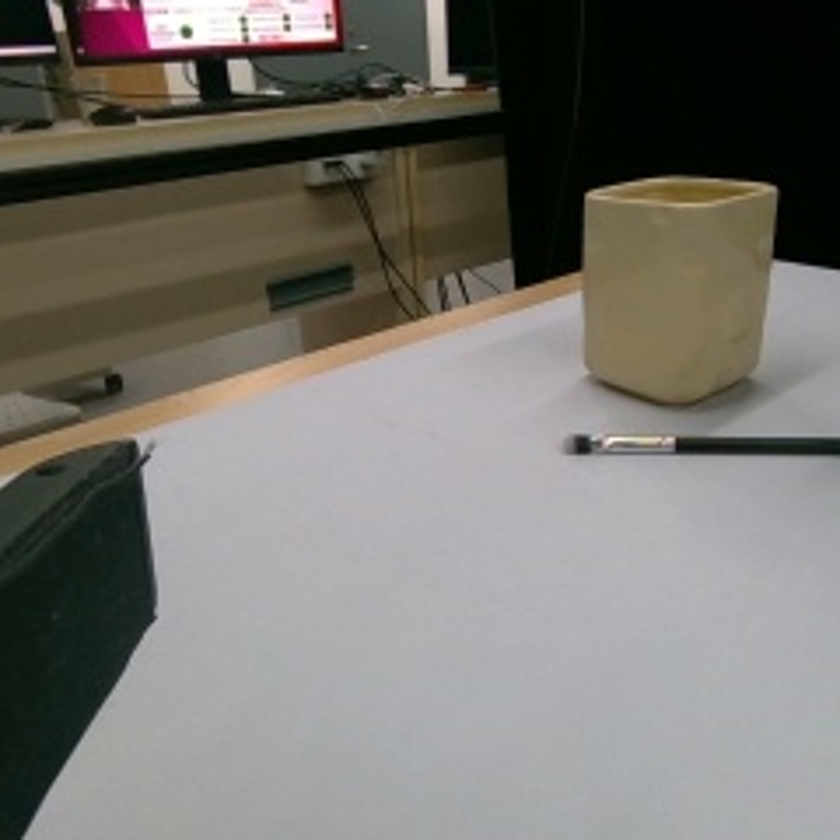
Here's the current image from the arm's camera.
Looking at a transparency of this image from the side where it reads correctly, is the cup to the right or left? Right.
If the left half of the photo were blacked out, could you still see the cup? Yes.
